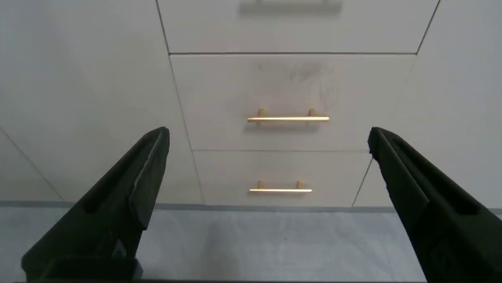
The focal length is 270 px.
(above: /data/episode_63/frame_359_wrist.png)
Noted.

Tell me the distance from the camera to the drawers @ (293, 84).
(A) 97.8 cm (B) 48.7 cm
B
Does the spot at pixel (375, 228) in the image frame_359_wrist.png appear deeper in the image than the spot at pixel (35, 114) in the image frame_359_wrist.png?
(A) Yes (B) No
A
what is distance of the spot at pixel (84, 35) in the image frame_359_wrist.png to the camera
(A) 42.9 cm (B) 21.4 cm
A
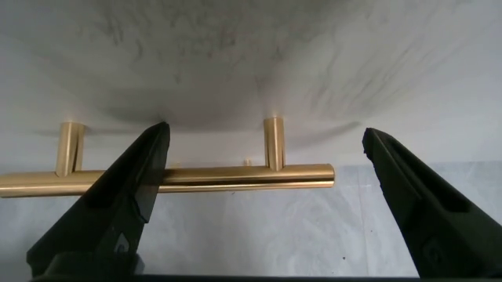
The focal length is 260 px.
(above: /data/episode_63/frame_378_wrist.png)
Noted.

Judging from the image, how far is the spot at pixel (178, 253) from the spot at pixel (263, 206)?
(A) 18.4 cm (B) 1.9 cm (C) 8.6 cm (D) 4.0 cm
A
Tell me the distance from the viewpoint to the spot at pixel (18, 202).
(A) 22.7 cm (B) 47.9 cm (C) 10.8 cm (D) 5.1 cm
B
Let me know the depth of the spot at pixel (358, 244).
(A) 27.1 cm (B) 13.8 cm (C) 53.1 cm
C
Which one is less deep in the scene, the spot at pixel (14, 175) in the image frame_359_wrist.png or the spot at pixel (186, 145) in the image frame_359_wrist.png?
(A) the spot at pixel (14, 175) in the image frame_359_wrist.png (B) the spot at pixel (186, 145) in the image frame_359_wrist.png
B
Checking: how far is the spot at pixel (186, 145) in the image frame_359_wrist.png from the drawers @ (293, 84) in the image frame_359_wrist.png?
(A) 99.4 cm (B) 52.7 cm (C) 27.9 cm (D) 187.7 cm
C
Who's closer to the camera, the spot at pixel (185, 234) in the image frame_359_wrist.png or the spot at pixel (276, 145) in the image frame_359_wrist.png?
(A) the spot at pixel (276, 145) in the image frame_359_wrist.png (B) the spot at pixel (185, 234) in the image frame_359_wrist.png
A
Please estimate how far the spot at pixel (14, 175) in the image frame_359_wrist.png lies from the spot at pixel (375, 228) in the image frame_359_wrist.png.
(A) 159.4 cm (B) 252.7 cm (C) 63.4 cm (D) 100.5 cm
D
